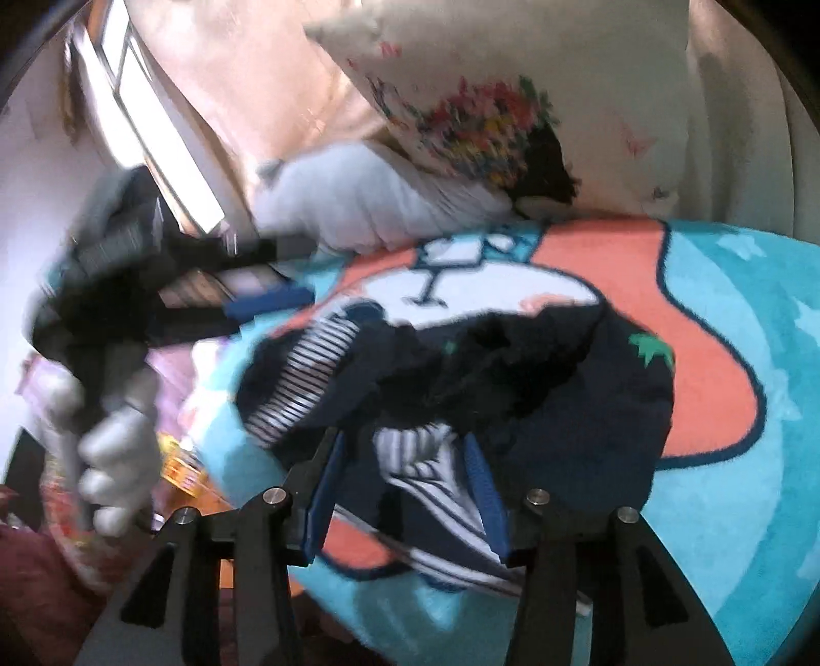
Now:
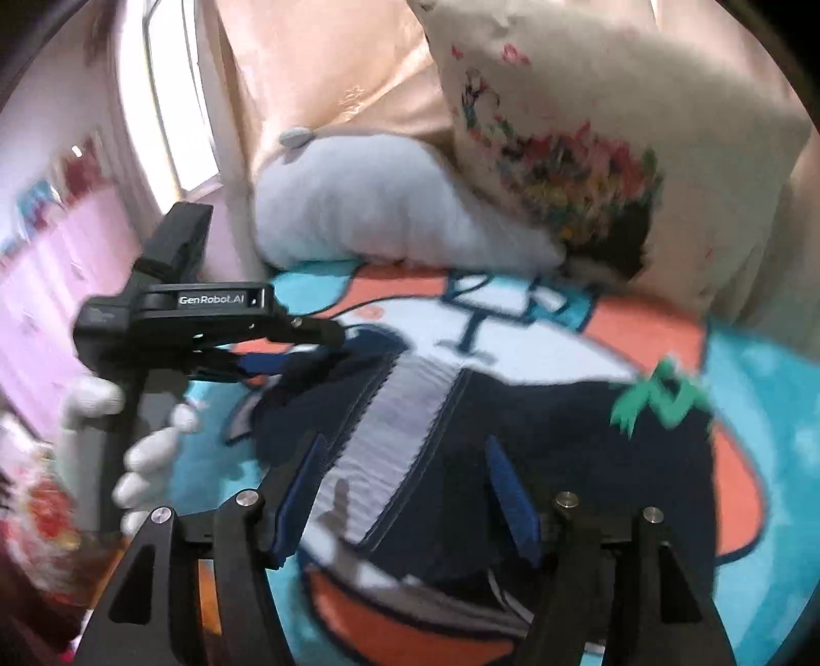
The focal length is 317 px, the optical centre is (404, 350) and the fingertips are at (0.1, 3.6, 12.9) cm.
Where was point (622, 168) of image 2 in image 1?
[508, 104]
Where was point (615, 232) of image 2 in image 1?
[531, 162]
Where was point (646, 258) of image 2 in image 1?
[573, 178]
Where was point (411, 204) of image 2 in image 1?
[365, 195]
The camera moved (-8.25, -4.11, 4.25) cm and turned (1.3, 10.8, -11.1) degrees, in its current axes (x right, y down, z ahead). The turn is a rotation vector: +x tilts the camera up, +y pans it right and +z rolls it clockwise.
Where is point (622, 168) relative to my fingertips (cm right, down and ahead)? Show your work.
Same point in image 1: (508, 104)
Lens distortion: too large to triangulate
Depth: about 16.9 cm
Right of the camera: about 16.9 cm
Down from the camera: about -14.0 cm
From the fingertips = (right, down, depth) - fingertips = (16.9, -14.0, 16.9) - (0.1, 3.6, 12.9) = (16.8, -17.6, 4.0) cm
Between the fingers? no
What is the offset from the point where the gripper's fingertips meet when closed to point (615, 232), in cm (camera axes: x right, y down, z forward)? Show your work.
Same point in image 1: (531, 162)
Lens distortion: too large to triangulate
Depth: about 21.8 cm
Right of the camera: about 18.6 cm
Down from the camera: about -10.3 cm
From the fingertips = (right, down, depth) - fingertips = (18.6, -10.3, 21.8) - (0.1, 3.6, 12.9) = (18.5, -13.9, 8.9) cm
Between the fingers? no
